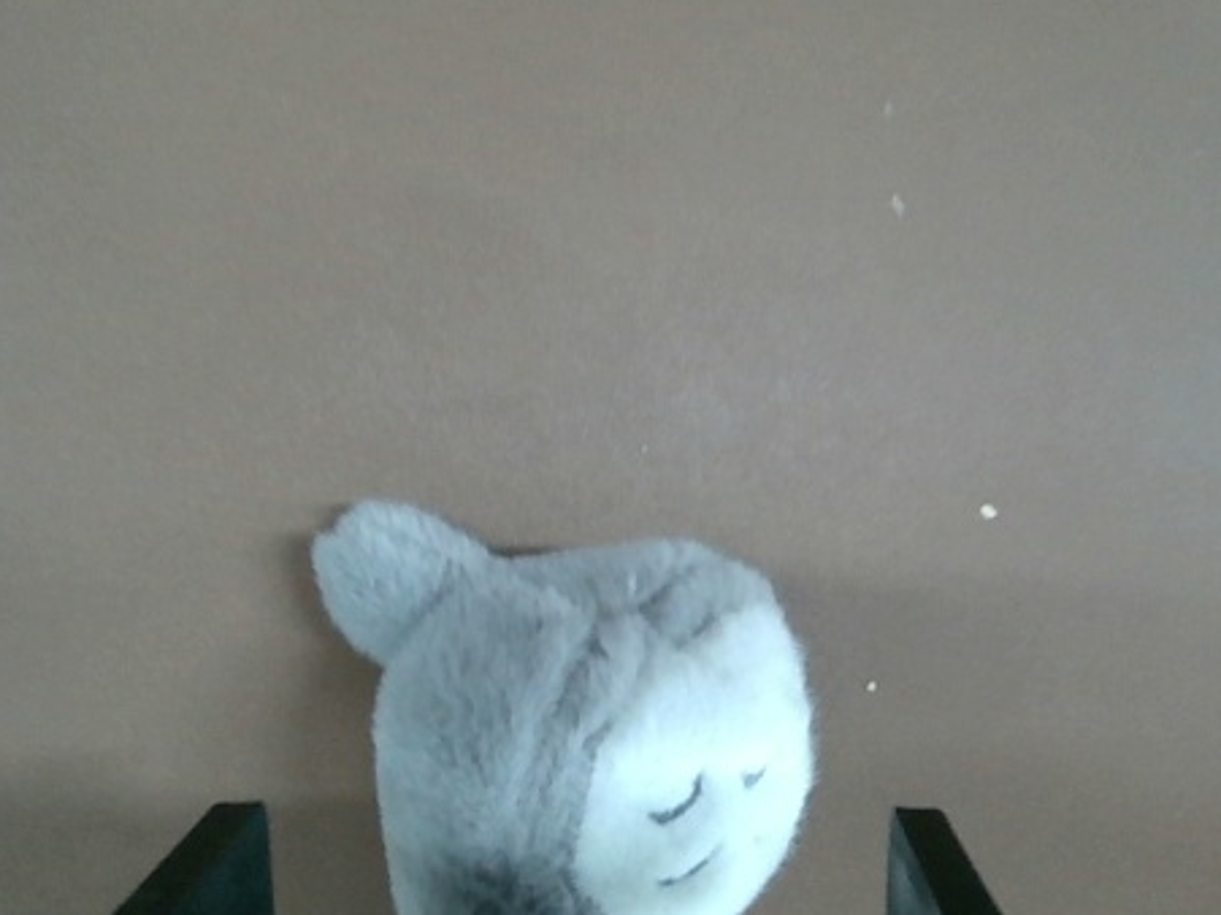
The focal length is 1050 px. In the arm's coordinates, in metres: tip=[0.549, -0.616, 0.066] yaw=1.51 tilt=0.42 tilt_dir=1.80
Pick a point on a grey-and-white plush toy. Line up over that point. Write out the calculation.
Grey-and-white plush toy: pixel (591, 724)
Spot straight below the gripper: (578, 868)
Error right in the picture ≈ 0.002 m
Error up in the picture ≈ 0.023 m
Picture right, in the arm's axes = (cos(yaw), sin(yaw)) = (cos(1.51), sin(1.51)) = (0.061, 0.998)
Picture up, in the arm's axes = (-sin(yaw), cos(yaw)) = (-0.998, 0.061)
Move = error right × picture right + error up × picture up = 0.002 × (0.061, 0.998) + 0.023 × (-0.998, 0.061) = (-0.023, 0.003) m
Target = tip + move = (0.549, -0.616) + (-0.023, 0.003) = (0.526, -0.613) m
Length of the move = √((-0.023)² + 0.003²) = 0.023 m
Lined up already (within 0.02 m)? 0.023 ≥ 0.02, so no
